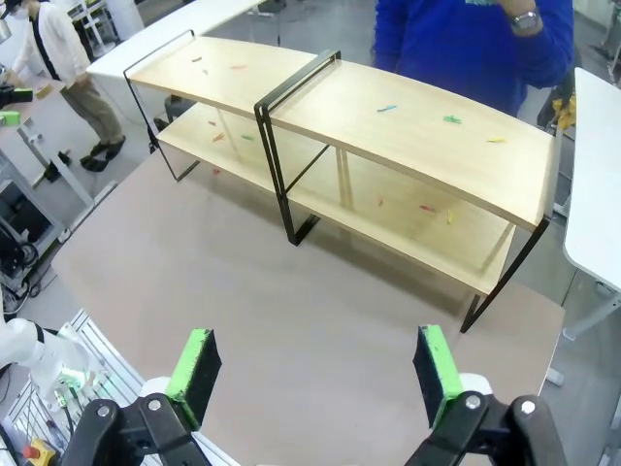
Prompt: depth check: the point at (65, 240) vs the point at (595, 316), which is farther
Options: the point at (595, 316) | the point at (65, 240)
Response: the point at (65, 240)

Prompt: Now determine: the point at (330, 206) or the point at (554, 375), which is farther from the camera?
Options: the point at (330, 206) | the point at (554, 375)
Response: the point at (554, 375)

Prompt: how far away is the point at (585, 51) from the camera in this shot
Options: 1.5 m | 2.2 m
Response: 2.2 m

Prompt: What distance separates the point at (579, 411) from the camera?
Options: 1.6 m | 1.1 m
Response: 1.1 m

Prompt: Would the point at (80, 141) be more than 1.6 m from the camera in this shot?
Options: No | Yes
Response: Yes

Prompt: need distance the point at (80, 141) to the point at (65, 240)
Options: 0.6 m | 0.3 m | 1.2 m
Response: 1.2 m

